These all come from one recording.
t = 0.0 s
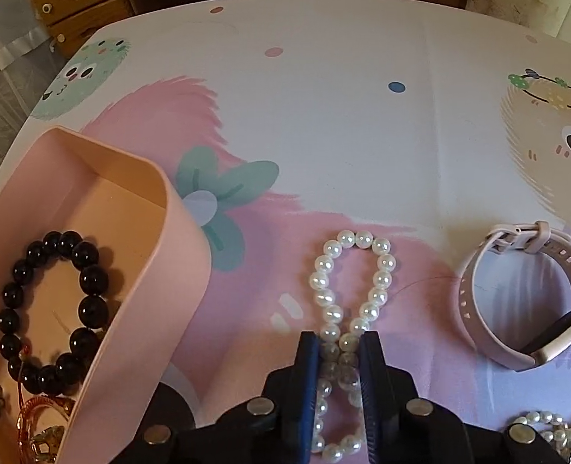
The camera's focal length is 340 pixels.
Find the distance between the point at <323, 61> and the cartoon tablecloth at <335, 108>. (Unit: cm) ~5.0 cm.
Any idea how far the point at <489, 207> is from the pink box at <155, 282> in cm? ~15.1 cm.
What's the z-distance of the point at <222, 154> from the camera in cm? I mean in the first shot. ~17.6 cm.
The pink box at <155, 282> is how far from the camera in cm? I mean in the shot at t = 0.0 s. ~10.6 cm.
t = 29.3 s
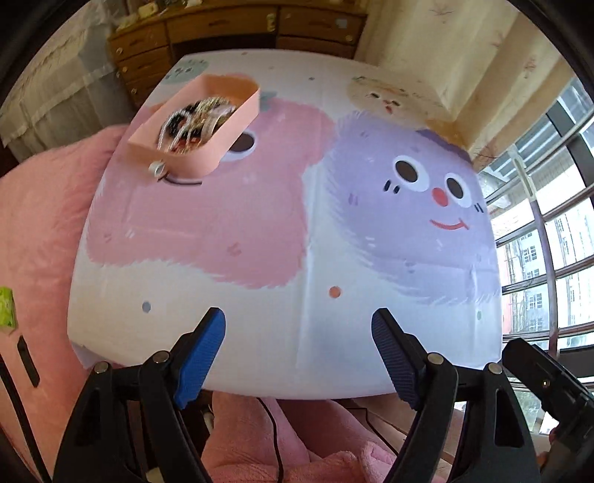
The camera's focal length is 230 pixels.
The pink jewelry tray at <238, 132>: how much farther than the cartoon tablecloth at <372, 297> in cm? ~3.8 cm.
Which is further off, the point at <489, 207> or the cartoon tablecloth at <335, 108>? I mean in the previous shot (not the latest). The cartoon tablecloth at <335, 108>.
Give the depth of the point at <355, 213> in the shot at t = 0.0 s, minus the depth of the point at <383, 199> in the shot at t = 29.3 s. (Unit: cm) -13.1 cm.
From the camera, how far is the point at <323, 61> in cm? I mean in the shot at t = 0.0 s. ~20.3 cm.
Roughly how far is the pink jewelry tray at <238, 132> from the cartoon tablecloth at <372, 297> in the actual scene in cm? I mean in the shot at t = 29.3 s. ~27.6 cm.
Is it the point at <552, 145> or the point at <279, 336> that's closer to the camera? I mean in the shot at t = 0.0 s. The point at <279, 336>.
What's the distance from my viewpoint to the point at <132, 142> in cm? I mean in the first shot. ~19.3 cm.
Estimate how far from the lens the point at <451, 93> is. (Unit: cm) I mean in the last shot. ~34.9 cm.
